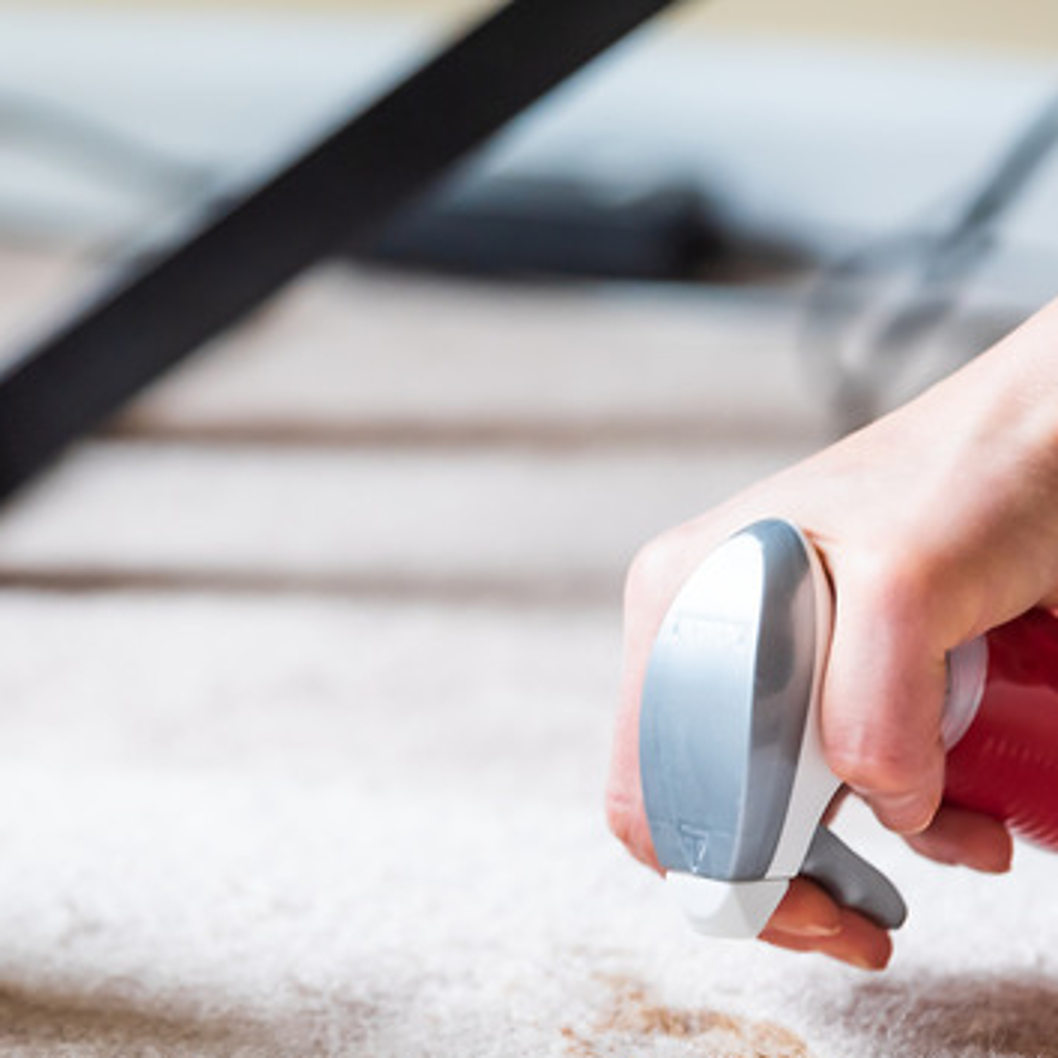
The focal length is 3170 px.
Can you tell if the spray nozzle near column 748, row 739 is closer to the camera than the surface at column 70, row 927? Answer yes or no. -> Yes.
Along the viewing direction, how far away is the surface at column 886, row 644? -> 26.5 in.
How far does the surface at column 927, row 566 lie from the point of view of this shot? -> 26.7 in.
